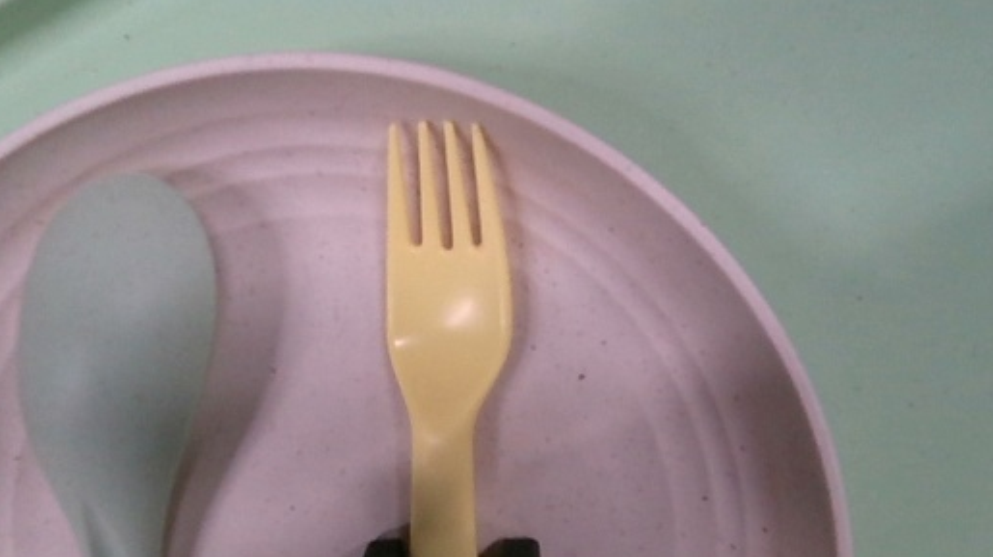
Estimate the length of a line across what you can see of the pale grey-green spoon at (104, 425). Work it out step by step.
Real size ~ 2.9 cm
Edge pixels: (23, 415), (188, 436)
Size in pixels = sqrt((188 - 23)**2 + (436 - 415)**2) = 166 px
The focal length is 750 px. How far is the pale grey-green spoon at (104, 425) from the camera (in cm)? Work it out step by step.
Depth = focal length * real size / size in pixels = 750 * 2.9 / 166 = 13.1 cm
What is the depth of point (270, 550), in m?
0.159
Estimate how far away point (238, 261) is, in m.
0.152
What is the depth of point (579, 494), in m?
0.157
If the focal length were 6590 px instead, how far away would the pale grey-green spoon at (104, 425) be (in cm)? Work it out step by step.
Depth = focal length * real size / size in pixels = 6590 * 2.9 / 166 = 115.1 cm
